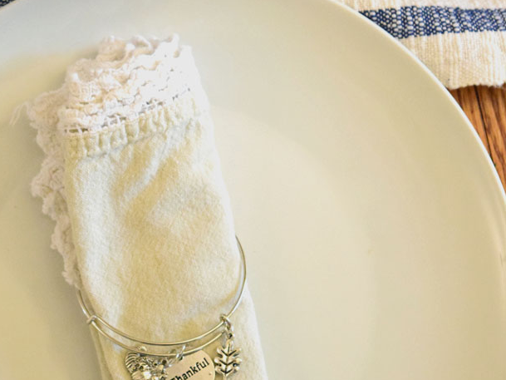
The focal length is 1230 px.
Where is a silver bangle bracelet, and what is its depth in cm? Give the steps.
Pixel: (176, 352)
Endpoints: (125, 357), (233, 342)
Apparent size = √((233 − 125)² + (357 − 342)²) = 109 px
Physical size ≈ 4.3 cm
Depth = focal length × physical size ÷ apparent size = 1230 × 4.3 ÷ 109 = 48.5 cm
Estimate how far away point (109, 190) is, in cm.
49.5
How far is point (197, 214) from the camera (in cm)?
50.0
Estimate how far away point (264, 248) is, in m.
0.53
